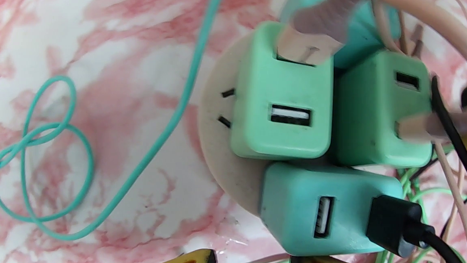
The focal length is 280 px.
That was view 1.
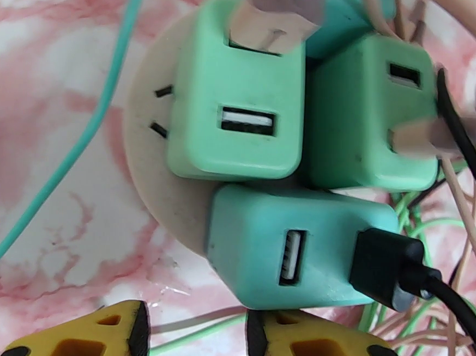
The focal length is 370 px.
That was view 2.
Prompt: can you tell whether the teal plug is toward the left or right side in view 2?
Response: Right.

